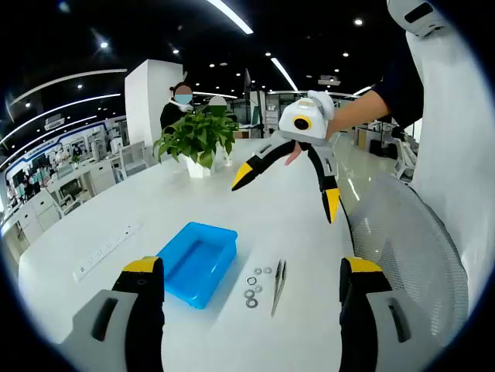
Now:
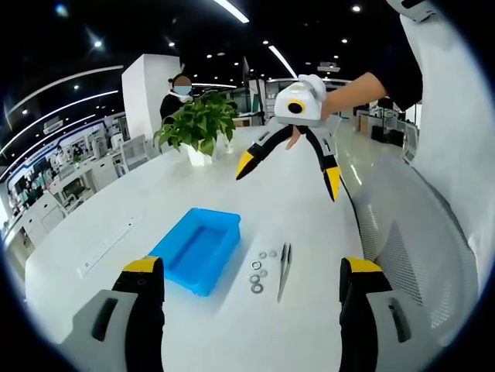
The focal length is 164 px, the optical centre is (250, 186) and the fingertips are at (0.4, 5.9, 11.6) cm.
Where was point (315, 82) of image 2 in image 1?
[323, 100]
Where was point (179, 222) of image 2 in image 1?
[177, 234]
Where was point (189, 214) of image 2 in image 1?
[186, 227]
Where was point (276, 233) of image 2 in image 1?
[271, 250]
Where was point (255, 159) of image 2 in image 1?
[254, 171]
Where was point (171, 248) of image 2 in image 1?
[168, 260]
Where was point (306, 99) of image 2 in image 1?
[314, 116]
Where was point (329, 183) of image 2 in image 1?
[328, 204]
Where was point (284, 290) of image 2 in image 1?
[278, 305]
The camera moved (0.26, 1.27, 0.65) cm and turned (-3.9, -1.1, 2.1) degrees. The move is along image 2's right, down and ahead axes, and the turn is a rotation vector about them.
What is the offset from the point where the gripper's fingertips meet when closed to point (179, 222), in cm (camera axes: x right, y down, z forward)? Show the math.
In image 1: (177, 234)
Lens distortion: small
Corrected for the turn = (177, 234) rotated by (3.9, 1.1, -2.1) degrees = (184, 224)
Parallax in x = 184 - 179 = 5 px, too small to triangulate
Estimated depth ≈ 30.7 cm
Right of the camera ≈ -14.5 cm
Down from the camera ≈ 7.2 cm
From the fingertips = (right, down, depth) - fingertips = (-14.5, 7.2, 30.7) - (0.4, 5.9, 11.6) = (-14.9, 1.3, 19.1) cm
Would closing now pinch that exact spot? no
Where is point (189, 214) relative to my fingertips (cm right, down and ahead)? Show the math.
In image 1: (186, 227)
Lens distortion: small
Corrected for the turn = (186, 227) rotated by (3.9, 1.1, -2.1) degrees = (192, 217)
Parallax in x = 192 - 189 = 3 px, too small to triangulate
Estimated depth ≈ 33.3 cm
Right of the camera ≈ -13.3 cm
Down from the camera ≈ 6.0 cm
From the fingertips = (right, down, depth) - fingertips = (-13.3, 6.0, 33.3) - (0.4, 5.9, 11.6) = (-13.7, 0.1, 21.7) cm
Would closing now pinch that exact spot? no
